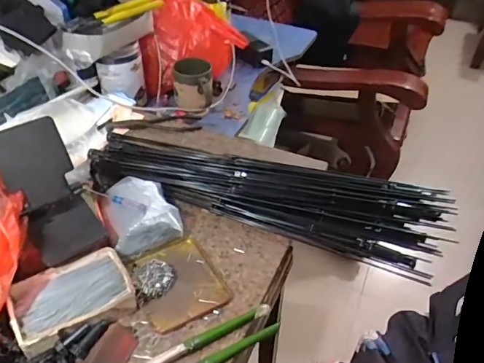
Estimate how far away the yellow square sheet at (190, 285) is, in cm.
54.7
